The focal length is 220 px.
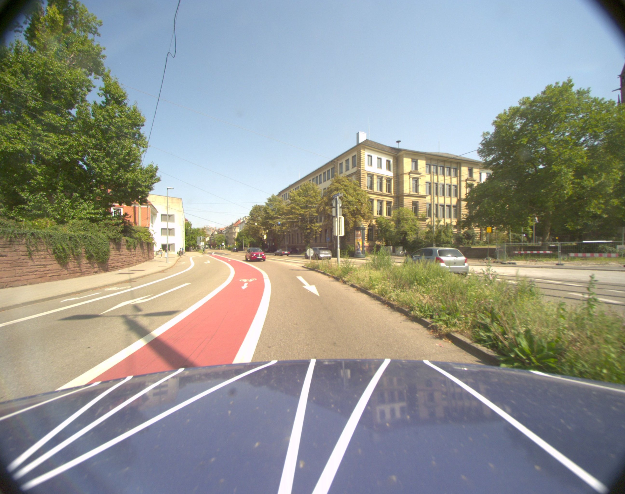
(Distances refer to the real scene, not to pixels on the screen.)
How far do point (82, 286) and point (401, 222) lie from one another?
120 feet

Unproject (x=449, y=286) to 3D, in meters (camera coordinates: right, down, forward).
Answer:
(3.37, 0.91, 5.47)

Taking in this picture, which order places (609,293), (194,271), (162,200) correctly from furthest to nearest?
1. (162,200)
2. (194,271)
3. (609,293)

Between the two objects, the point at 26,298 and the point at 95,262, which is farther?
the point at 95,262

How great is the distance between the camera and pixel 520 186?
2797 centimetres

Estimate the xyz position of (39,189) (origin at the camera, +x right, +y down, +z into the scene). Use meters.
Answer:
(-19.13, -4.18, 15.33)

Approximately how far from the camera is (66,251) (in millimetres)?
11221

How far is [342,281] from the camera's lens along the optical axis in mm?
9581

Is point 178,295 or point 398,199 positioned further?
point 398,199

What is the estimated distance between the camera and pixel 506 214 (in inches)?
1157

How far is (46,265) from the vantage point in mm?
10553

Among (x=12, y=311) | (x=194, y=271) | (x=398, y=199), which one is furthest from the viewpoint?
(x=398, y=199)

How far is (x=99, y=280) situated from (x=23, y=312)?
6317 mm

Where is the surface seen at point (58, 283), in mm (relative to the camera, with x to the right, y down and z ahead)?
(-12899, 1691, 11094)

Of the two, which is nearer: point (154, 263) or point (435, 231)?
point (154, 263)

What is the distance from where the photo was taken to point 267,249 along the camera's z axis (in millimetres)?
65628

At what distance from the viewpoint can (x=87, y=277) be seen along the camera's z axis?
1294cm

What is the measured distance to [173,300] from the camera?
7.66 metres

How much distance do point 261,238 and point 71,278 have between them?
6007cm

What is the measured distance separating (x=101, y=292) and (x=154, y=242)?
20.5m

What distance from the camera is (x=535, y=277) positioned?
11.7m

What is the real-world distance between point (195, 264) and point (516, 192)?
39335 millimetres

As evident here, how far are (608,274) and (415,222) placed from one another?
21.5 meters
